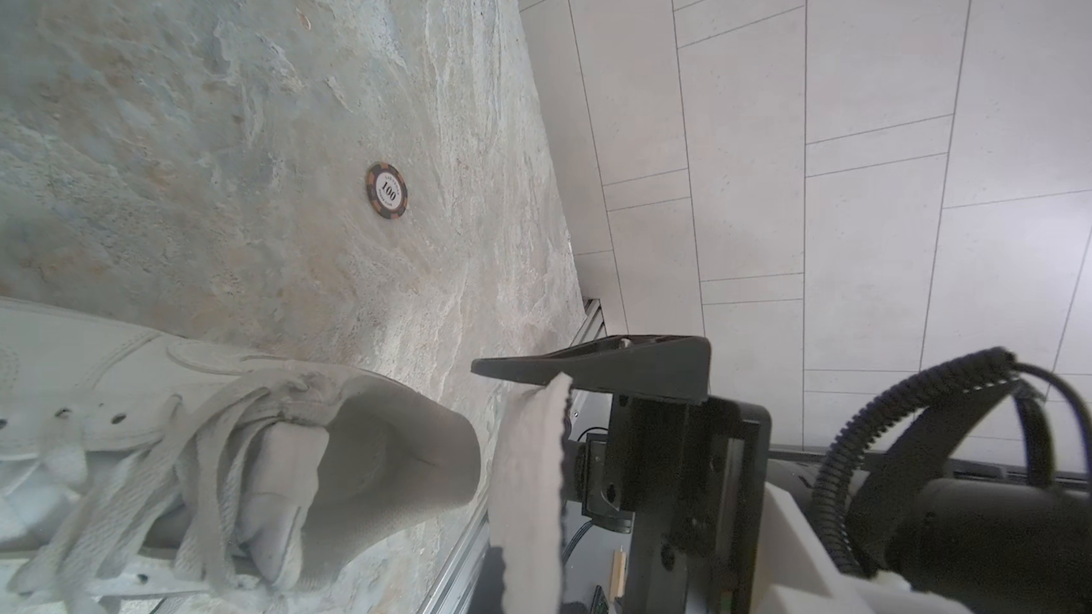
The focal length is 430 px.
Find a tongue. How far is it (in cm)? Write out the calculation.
Position in the image: (282, 489)
Endpoints: (242, 496), (307, 510)
Apparent size = √((307 - 242)² + (510 - 496)²) = 66 px
Actual size ≈ 1.9 cm
Depth = focal length · actual size / apparent size = 430 · 1.9 / 66 = 12.4 cm
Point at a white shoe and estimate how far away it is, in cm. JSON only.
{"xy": [136, 462], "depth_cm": 12.8}
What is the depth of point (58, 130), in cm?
18.0
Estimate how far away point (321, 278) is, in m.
0.28
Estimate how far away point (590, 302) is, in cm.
75.3
